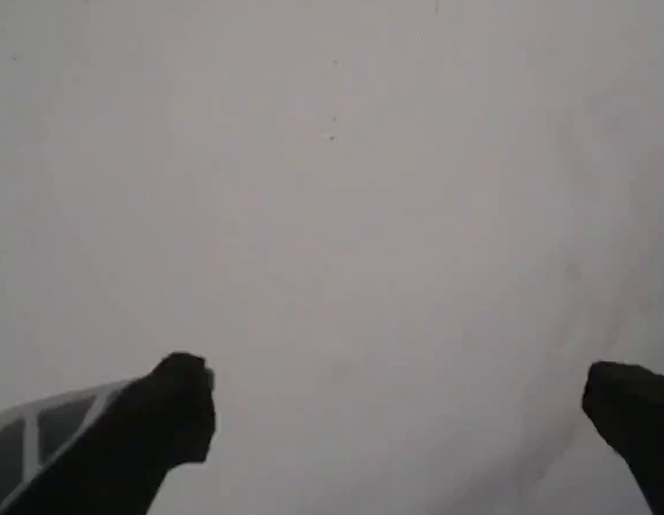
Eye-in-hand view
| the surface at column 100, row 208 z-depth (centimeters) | 24.7 |
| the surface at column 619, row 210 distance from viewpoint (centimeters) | 41.7 |
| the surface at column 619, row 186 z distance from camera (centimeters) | 40.5 |
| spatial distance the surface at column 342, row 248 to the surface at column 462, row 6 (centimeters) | 14.6 |
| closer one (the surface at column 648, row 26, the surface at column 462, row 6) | surface at column 462, row 6 |
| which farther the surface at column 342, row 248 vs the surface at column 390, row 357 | surface at column 390, row 357 |
